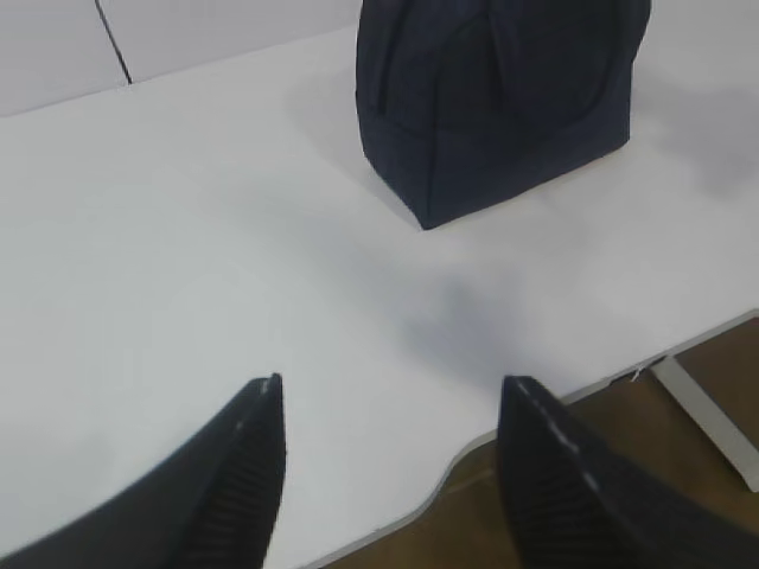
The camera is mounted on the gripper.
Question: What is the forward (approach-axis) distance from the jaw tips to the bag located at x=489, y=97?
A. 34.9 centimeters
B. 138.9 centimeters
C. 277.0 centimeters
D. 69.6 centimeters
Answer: A. 34.9 centimeters

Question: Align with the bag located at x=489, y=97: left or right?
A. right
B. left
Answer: A. right

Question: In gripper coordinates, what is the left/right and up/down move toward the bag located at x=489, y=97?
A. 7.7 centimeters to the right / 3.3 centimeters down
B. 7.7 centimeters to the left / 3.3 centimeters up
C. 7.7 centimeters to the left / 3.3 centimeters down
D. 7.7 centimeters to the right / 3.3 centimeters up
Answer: D. 7.7 centimeters to the right / 3.3 centimeters up

